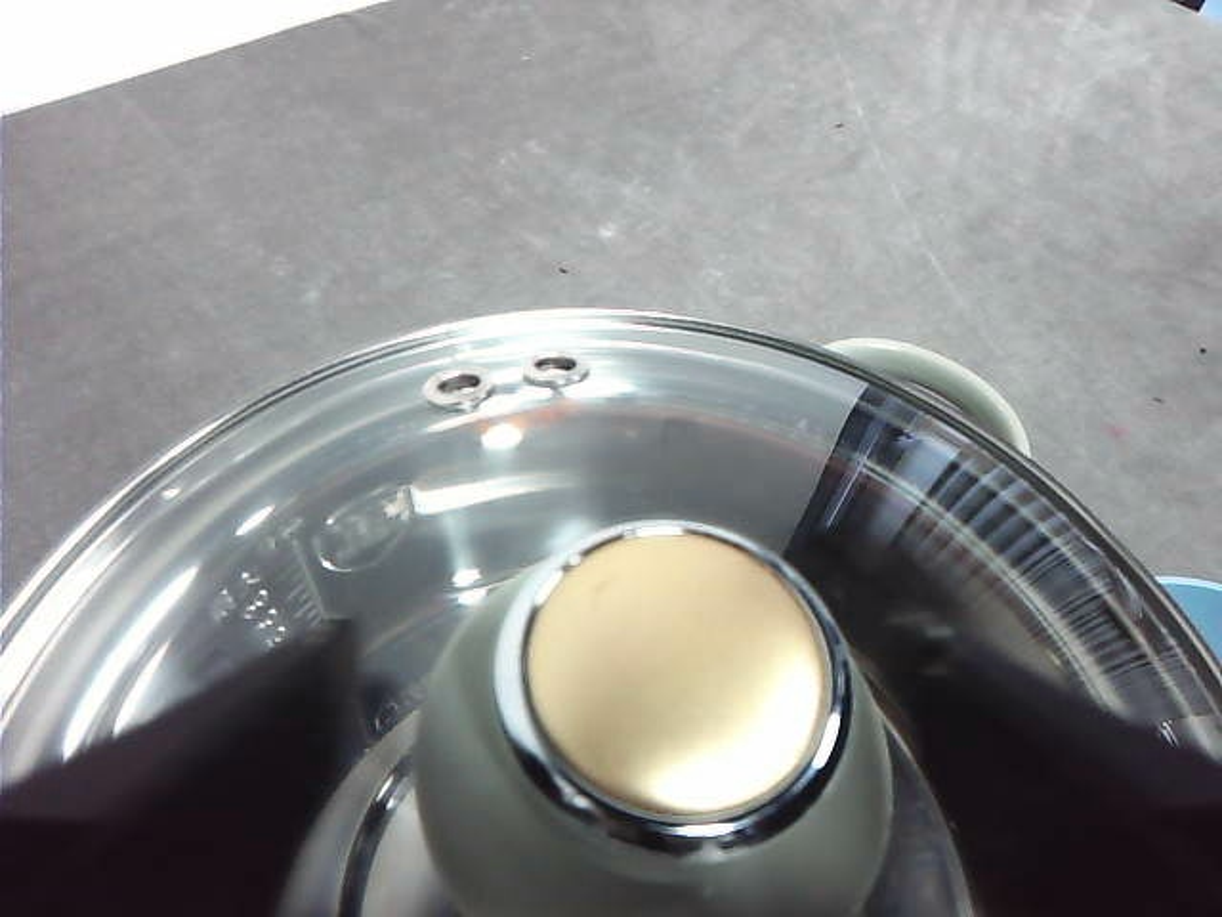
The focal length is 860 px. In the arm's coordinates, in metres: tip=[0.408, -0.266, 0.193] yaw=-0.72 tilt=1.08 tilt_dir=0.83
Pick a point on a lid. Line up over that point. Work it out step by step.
Lid: at (434, 463)
Where the gripper would land: (624, 635)
Gap right in the picture: about -0.043 m
Gap up in the picture: about 0.065 m
Picture right, in the arm's axes = (cos(yaw), sin(yaw)) = (cos(-0.72), sin(-0.72)) = (0.752, -0.659)
Picture up, in the arm's axes = (-sin(yaw), cos(yaw)) = (0.659, 0.752)
Move = gap right * picture right + gap up * picture up = -0.043 * (0.752, -0.659) + 0.065 * (0.659, 0.752) = (0.010, 0.077) m
Target = tip + move = (0.408, -0.266) + (0.010, 0.077) = (0.418, -0.189) m
Length of the move = sqrt(0.010^2 + 0.077^2) = 0.078 m
Lined up already (within 0.02 m)? 0.078 >= 0.02, so no
